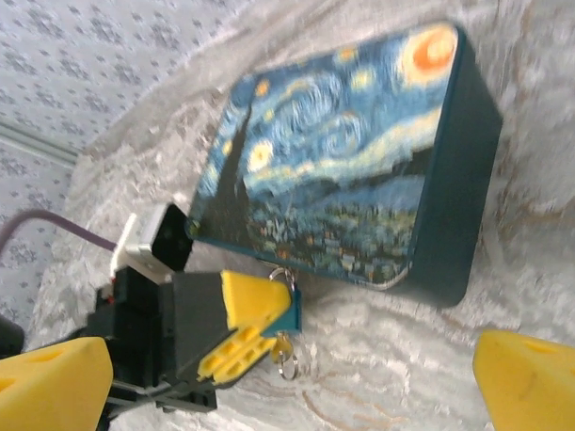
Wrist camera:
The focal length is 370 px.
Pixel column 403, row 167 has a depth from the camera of 15.6 centimeters.
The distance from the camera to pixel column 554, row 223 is 17.7 centimeters.
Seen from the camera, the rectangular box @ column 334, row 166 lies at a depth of 18.3 centimeters.
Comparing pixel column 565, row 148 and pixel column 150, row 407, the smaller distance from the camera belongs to pixel column 565, row 148.
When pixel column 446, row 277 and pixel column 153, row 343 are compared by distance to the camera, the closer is pixel column 446, row 277.
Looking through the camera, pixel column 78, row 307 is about 52.2 centimeters away.
